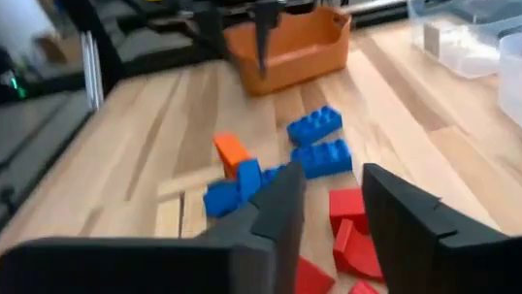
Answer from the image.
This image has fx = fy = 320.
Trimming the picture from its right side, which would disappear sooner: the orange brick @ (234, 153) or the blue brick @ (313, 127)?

The blue brick

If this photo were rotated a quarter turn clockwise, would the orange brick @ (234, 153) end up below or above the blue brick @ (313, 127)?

Above

